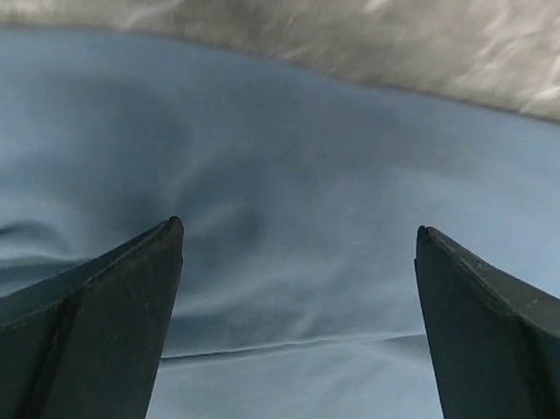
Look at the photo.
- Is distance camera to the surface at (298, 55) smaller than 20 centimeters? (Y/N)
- Y
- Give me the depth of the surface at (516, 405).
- 7.3 centimeters
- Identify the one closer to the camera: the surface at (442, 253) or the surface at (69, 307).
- the surface at (69, 307)
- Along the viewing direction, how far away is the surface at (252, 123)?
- 16.2 centimeters
